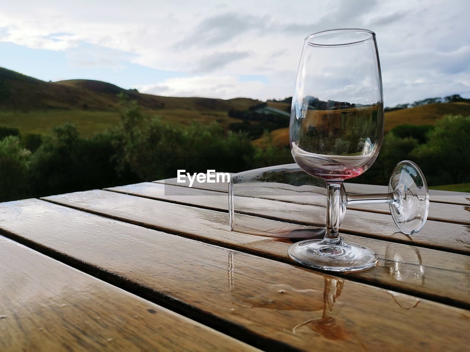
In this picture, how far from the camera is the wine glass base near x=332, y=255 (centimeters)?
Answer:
36 centimeters
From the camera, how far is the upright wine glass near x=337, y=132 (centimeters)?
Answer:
35 centimeters
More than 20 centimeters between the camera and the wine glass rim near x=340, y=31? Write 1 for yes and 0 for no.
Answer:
1
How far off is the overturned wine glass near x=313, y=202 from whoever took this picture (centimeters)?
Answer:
43 centimeters
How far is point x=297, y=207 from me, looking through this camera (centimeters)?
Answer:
44 centimeters
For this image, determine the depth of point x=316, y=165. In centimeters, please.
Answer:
36 centimeters
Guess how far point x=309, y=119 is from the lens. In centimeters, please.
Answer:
36 centimeters
